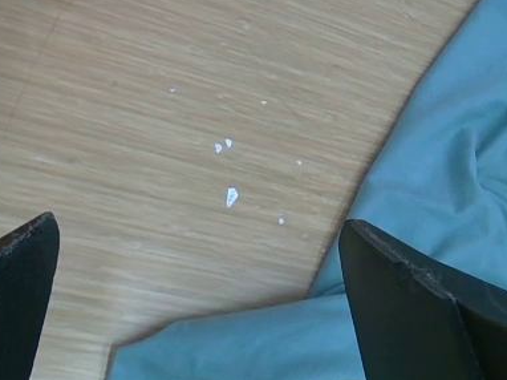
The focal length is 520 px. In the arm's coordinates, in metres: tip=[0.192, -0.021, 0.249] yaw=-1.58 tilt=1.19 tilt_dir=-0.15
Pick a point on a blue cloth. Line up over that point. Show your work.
Blue cloth: pixel (501, 176)
Going straight down, the gripper lands at: (98, 282)
Offset right in the image ≈ 0.364 m
Offset up in the image ≈ 0.101 m
Image right, in the arm's axes = (cos(yaw), sin(yaw)) = (cos(-1.58), sin(-1.58)) = (-0.009, -1.000)
Image up, in the arm's axes = (-sin(yaw), cos(yaw)) = (1.000, -0.009)
Move = offset right · image right + offset up · image up = 0.364 · (-0.009, -1.000) + 0.101 · (1.000, -0.009) = (0.098, -0.365) m
Target = tip + move = (0.192, -0.021) + (0.098, -0.365) = (0.290, -0.386) m
Distance to move = √(0.098² + (-0.365)²) = 0.378 m
Lined up already (within 0.02 m)? 0.378 ≥ 0.02, so no
